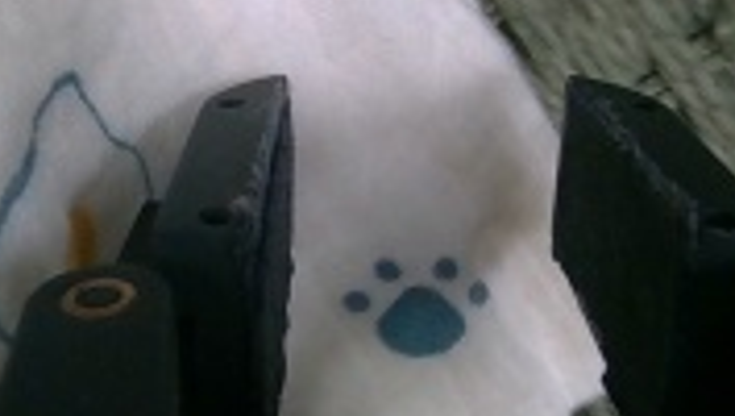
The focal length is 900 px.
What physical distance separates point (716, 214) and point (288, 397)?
0.07 metres

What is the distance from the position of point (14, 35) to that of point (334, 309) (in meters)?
0.06

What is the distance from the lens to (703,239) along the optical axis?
73 millimetres

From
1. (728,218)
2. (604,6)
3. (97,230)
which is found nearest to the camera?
(728,218)

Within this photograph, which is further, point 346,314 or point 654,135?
point 346,314

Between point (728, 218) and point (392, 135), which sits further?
point (392, 135)

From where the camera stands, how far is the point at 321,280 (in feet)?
0.44

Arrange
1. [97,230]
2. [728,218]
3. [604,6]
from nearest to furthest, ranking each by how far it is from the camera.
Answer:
[728,218] → [97,230] → [604,6]

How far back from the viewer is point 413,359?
5.42 inches

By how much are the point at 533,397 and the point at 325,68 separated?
0.06 meters

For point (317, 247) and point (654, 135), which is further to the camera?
point (317, 247)

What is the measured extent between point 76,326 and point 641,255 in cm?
4.9

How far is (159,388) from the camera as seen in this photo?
0.203ft

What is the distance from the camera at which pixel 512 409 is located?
0.14 meters

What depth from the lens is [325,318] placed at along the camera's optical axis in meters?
0.13

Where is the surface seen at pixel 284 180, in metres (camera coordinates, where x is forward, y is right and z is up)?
(0.098, -0.009, 0.003)

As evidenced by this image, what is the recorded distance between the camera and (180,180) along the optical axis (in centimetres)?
8.3

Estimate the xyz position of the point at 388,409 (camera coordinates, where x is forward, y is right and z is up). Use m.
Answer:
(0.138, 0.003, -0.029)

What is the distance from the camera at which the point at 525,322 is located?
13.9cm

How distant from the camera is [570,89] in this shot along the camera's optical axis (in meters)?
0.10

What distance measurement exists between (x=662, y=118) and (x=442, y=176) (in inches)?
1.81

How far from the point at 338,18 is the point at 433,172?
26 millimetres

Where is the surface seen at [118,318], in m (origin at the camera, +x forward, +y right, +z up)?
(0.069, -0.019, -0.008)
